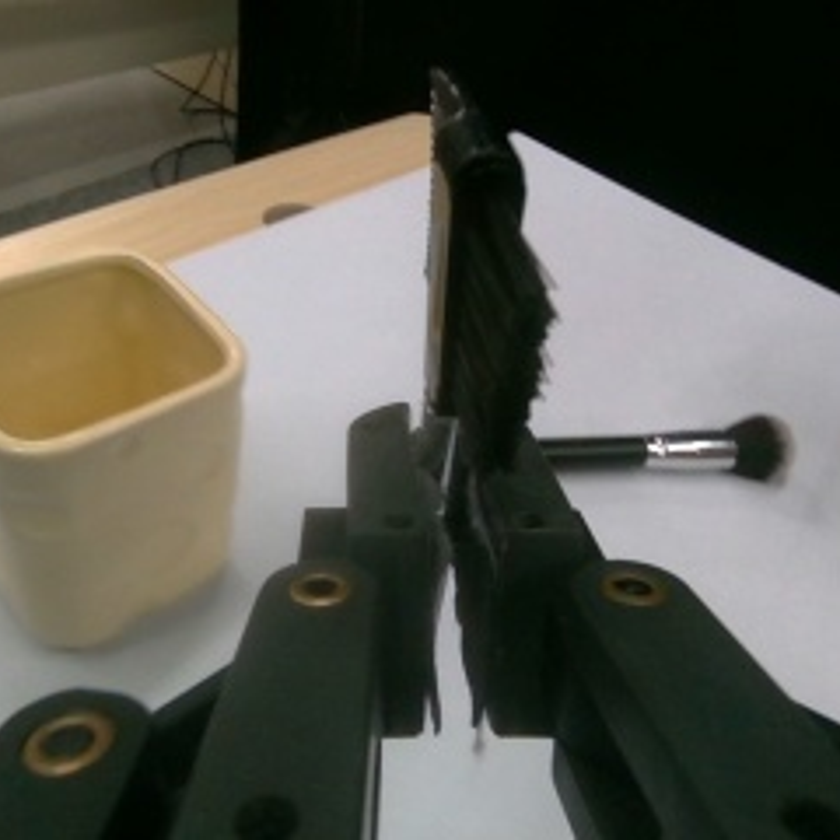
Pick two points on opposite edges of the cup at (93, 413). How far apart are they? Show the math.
Actual span ≈ 12.5 cm
Endpoints: (51, 266), (150, 612)
Span in the image = √((150 - 51)² + (612 - 266)²) = 360 px
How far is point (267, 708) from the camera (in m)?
0.058
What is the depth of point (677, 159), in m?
1.080
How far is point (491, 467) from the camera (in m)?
0.086
